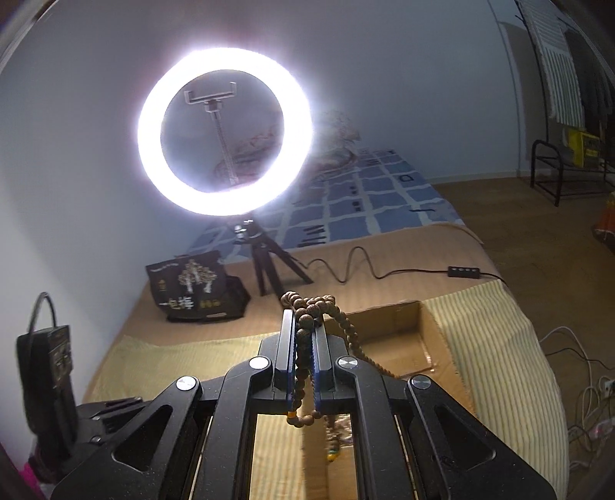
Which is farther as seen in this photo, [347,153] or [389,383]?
[347,153]

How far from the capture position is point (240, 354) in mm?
385

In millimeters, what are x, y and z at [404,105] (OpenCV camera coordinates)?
(650, -960, 1189)

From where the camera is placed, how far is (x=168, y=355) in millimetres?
418

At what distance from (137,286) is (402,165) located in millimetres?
1235

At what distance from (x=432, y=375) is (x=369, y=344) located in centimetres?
10.9

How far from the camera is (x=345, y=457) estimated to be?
20.0 cm

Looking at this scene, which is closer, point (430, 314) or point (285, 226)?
point (430, 314)

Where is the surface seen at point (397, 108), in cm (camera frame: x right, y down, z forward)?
(60.7, -93.9, 121.0)

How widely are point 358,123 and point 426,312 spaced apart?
1.40 metres

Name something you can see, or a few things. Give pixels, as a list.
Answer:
- wooden bead strand [313, 304]

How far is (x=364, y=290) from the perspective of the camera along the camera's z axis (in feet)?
1.43

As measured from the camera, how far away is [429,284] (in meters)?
0.39

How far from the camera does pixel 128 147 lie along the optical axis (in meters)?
0.63

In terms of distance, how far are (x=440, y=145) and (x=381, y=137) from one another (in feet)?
1.41

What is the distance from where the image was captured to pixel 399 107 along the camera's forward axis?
3.950 feet

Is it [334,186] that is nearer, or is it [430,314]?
[430,314]

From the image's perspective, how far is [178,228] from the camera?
0.89m
